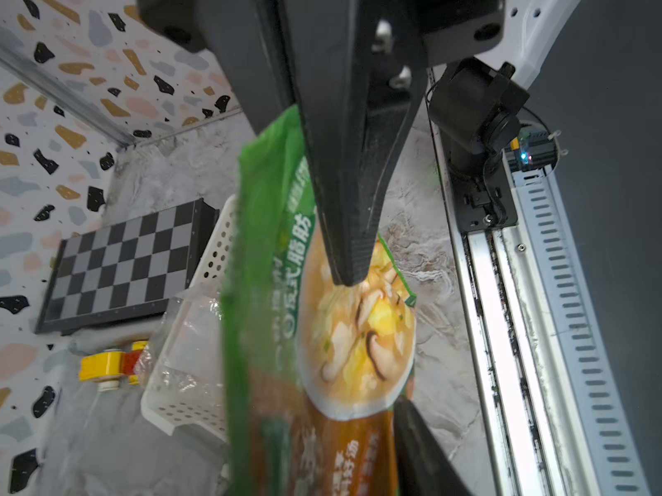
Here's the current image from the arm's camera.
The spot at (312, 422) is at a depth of 65 mm.
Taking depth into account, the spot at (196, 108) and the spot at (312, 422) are 787 mm apart.
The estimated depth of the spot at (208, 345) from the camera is 373 mm.
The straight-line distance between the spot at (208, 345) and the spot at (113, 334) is 229 mm.
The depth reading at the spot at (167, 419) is 344 mm.
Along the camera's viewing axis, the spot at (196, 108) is 697 mm out.
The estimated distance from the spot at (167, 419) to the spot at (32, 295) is 431 mm.
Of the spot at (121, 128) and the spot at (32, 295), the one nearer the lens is the spot at (32, 295).
